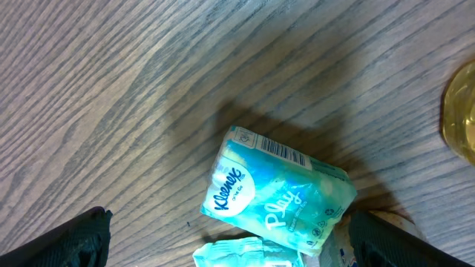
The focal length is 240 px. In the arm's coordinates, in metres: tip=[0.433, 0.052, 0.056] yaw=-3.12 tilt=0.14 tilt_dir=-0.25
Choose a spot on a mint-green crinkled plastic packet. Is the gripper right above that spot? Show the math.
Mint-green crinkled plastic packet: pixel (279, 193)
Spot straight below the gripper: (243, 176)
Error right in the picture ≈ 0.019 m
Error up in the picture ≈ -0.008 m
Picture right, in the arm's axes = (cos(yaw), sin(yaw)) = (cos(-3.12), sin(-3.12)) = (-1.000, -0.022)
Picture up, in the arm's axes = (-sin(yaw), cos(yaw)) = (0.022, -1.000)
Move = error right × picture right + error up × picture up = 0.019 × (-1.000, -0.022) + (-0.008) × (0.022, -1.000) = (-0.019, 0.008) m
Goal = tip + move = (0.433, 0.052) + (-0.019, 0.008) = (0.414, 0.060) m
Length of the move = √((-0.019)² + 0.008²) = 0.021 m
Lined up (within 0.02 m)? 0.021 ≥ 0.02, so no
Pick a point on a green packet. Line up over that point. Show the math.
Green packet: pixel (251, 251)
Spot straight below the gripper: (243, 176)
Error right in the picture ≈ 0.004 m
Error up in the picture ≈ -0.076 m
Picture right, in the arm's axes = (cos(yaw), sin(yaw)) = (cos(-3.12), sin(-3.12)) = (-1.000, -0.022)
Picture up, in the arm's axes = (-sin(yaw), cos(yaw)) = (0.022, -1.000)
Move = error right × picture right + error up × picture up = 0.004 × (-1.000, -0.022) + (-0.076) × (0.022, -1.000) = (-0.006, 0.076) m
Goal = tip + move = (0.433, 0.052) + (-0.006, 0.076) = (0.427, 0.128) m
Length of the move = √((-0.006)² + 0.076²) = 0.076 m
Lined up before moving (within 0.02 m)? 0.076 ≥ 0.02, so no
